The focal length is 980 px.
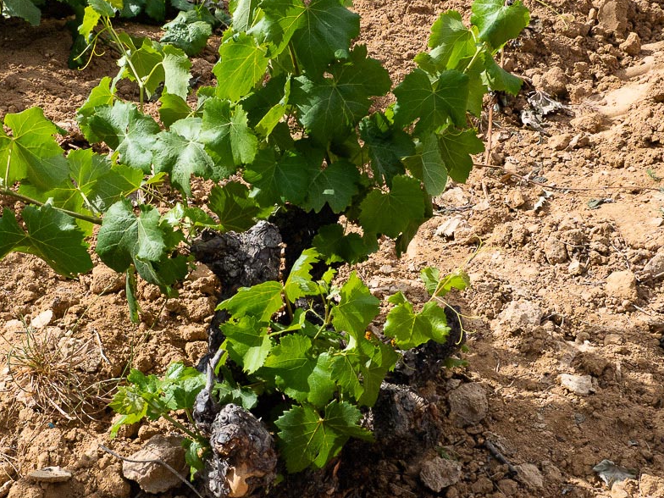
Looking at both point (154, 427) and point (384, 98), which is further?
point (384, 98)

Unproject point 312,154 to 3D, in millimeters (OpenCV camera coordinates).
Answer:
(-42, -194, 2023)

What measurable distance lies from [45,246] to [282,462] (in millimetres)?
757

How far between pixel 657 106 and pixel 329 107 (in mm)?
2285

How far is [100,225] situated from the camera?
81.2 inches

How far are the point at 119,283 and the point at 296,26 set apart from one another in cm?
126

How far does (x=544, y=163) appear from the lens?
12.0 feet

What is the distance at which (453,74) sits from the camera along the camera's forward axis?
1.97m

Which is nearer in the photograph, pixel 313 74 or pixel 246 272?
pixel 313 74

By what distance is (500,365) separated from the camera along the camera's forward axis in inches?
112

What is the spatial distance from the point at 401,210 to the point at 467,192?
148 centimetres

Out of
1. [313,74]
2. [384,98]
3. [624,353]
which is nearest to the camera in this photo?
[313,74]

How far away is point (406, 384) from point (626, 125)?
6.02 feet

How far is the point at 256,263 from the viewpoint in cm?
228

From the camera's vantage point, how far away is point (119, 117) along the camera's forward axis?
212cm

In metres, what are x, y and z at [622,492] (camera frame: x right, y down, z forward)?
(0.73, 0.61, 2.47)

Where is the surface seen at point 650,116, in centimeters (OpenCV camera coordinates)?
(121, -50, 378)

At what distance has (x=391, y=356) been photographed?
76.3 inches

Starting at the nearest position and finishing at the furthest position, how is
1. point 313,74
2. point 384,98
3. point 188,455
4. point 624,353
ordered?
point 313,74 → point 188,455 → point 624,353 → point 384,98

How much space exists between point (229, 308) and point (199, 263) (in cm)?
101

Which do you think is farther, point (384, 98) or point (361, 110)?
point (384, 98)

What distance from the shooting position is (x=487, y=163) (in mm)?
3624

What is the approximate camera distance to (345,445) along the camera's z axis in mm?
2331
